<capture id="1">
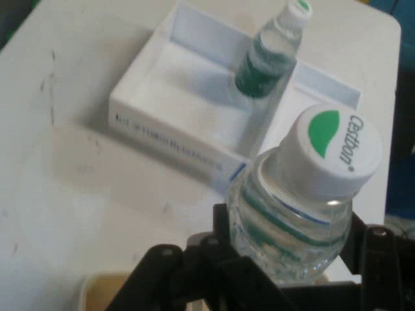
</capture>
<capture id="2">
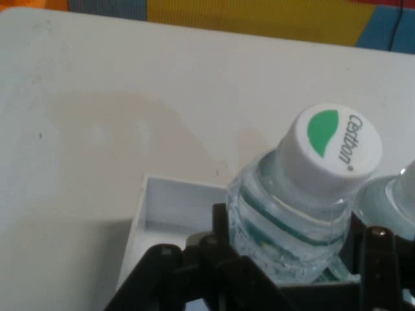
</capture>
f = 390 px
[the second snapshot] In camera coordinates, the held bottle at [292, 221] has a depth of 14.9 cm.
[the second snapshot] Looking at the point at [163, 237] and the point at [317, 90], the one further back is the point at [317, 90].
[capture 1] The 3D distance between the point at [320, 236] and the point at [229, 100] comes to 46.8 cm.
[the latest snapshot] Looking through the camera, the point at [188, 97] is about 44.8 cm away.
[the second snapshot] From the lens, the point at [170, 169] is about 39.2 cm away.
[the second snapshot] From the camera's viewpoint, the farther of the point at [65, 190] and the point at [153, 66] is the point at [153, 66].
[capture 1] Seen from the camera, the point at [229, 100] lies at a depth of 60.4 cm.
